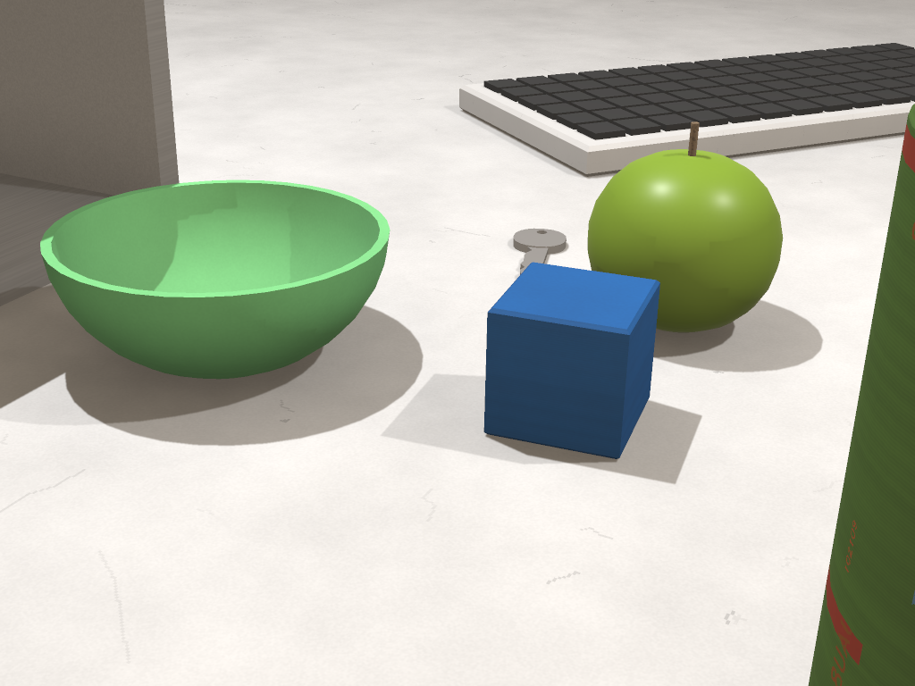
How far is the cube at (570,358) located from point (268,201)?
The 3D distance between the cube at (570,358) and point (268,201) comes to 14.1 centimeters.
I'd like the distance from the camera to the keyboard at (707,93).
From the lens, the keyboard at (707,93) is about 61.9 centimeters away.
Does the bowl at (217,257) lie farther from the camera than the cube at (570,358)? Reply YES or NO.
YES
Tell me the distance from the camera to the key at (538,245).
The depth at the key at (538,245) is 45.1 centimeters.
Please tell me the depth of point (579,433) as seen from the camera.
The camera sees point (579,433) at a depth of 31.6 centimeters.
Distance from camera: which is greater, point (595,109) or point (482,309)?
Of point (595,109) and point (482,309), the camera is farther from point (595,109).
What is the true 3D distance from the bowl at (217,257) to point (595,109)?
The actual distance between the bowl at (217,257) and point (595,109) is close to 24.7 centimeters.
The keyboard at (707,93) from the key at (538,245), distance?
The direct distance between the keyboard at (707,93) and the key at (538,245) works out to 21.4 centimeters.
